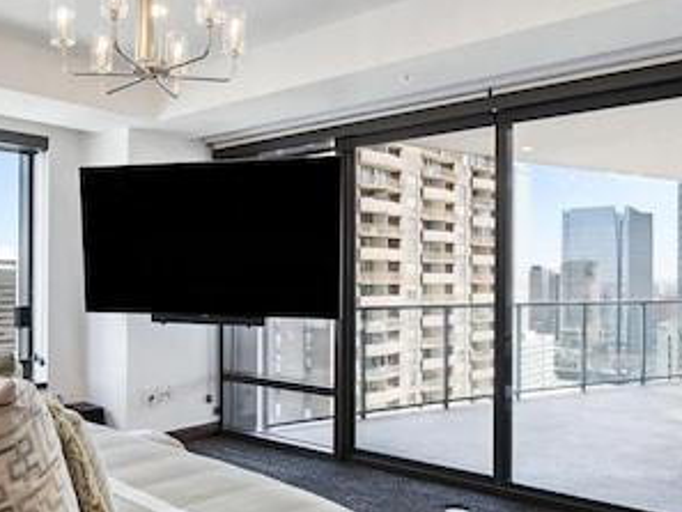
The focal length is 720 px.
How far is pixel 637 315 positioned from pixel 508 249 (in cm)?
71

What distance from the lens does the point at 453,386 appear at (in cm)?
543

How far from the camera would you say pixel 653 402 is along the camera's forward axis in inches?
161

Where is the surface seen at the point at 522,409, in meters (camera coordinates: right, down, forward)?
(0.98, 0.87, 4.26)

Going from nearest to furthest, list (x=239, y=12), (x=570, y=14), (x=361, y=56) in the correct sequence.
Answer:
(x=239, y=12)
(x=570, y=14)
(x=361, y=56)

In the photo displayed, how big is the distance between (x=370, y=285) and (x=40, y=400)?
381 centimetres

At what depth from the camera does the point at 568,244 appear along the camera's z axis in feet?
13.9

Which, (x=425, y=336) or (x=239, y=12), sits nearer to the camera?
(x=239, y=12)

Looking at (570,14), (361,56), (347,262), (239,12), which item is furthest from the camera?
(347,262)

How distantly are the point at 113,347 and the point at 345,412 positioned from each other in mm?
1652

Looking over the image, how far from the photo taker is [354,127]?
15.7 ft

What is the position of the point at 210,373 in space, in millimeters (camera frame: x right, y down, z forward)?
(-1021, 911, 5461)

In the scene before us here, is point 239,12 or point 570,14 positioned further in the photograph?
point 570,14

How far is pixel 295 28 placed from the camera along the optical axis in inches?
154

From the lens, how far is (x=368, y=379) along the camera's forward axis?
16.4ft

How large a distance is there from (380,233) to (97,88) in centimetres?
209

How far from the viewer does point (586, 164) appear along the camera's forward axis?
418cm

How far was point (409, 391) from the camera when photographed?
5333mm

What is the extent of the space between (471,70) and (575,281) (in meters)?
1.28

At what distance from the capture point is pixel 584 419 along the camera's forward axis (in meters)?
4.40

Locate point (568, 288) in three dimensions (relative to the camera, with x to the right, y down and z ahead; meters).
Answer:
(1.20, 0.19, 4.23)

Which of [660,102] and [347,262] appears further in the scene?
[347,262]

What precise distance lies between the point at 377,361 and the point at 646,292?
1.76m
